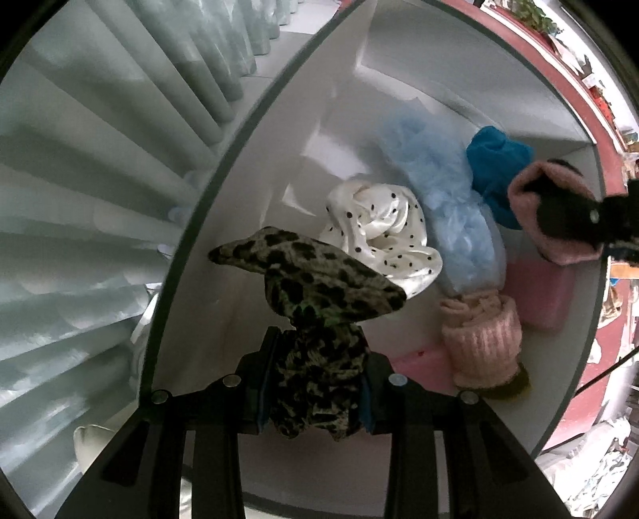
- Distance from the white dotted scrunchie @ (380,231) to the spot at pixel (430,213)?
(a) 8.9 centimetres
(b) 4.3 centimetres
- b
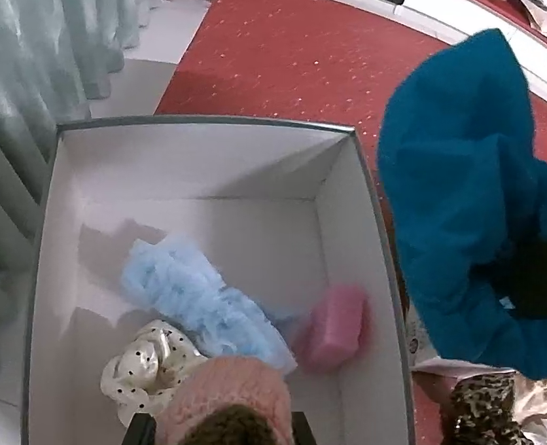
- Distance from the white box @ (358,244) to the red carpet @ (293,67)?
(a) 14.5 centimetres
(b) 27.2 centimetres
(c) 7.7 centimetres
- b
